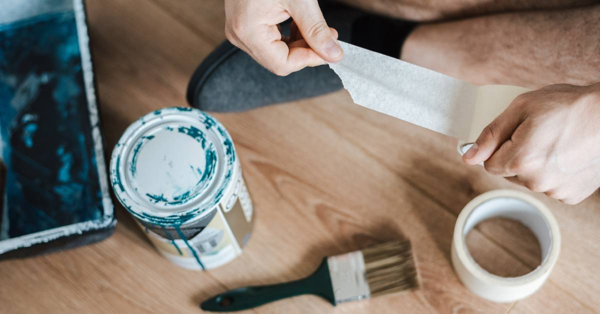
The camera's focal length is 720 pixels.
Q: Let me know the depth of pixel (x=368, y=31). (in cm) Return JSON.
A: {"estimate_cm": 78.7}
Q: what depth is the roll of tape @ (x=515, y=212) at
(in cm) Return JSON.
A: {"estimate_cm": 70.6}
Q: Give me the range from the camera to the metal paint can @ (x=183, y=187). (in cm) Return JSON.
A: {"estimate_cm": 61.3}
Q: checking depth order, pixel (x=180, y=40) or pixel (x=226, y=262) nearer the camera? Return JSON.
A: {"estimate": "pixel (x=226, y=262)"}
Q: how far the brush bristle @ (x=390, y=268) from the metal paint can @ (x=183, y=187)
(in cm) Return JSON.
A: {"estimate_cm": 21.6}
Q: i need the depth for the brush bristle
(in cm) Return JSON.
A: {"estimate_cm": 69.1}
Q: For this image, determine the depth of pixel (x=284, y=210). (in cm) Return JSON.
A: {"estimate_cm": 75.2}
